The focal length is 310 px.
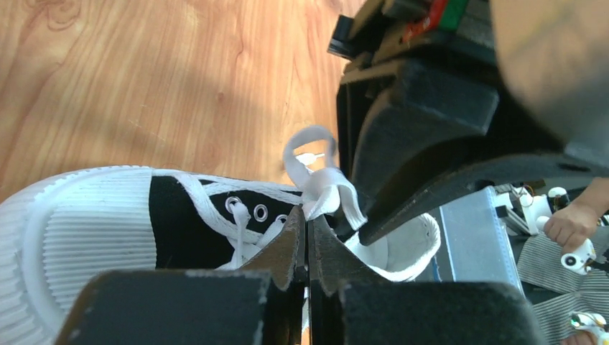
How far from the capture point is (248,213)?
5.95 inches

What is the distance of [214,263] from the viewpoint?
0.140 m

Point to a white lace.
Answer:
[327, 188]

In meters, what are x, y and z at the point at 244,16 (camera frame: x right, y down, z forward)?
(-0.059, -0.144, 0.279)

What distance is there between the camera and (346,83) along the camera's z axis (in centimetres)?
13.6

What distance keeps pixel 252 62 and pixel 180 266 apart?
7.62 inches

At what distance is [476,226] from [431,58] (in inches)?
24.96

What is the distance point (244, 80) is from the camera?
253mm

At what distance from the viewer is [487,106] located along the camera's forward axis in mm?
67

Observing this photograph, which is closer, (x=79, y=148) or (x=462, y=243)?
(x=79, y=148)

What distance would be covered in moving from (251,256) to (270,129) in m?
0.134

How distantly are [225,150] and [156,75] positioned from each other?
0.208 ft

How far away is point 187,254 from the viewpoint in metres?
0.132

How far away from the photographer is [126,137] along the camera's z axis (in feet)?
0.556

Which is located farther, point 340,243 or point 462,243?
point 462,243

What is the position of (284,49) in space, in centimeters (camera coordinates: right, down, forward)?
(-2.6, -12.6, 30.9)

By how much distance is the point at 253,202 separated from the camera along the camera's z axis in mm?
156

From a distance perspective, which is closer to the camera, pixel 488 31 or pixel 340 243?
pixel 488 31
